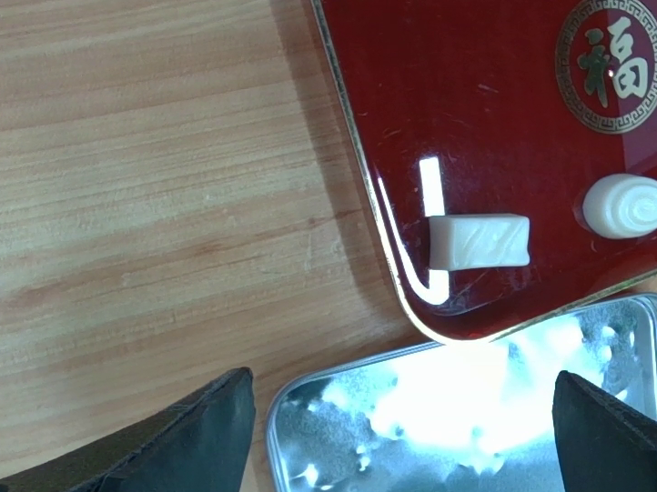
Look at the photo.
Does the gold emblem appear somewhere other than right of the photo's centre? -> No.
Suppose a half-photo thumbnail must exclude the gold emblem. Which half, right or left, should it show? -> Left.
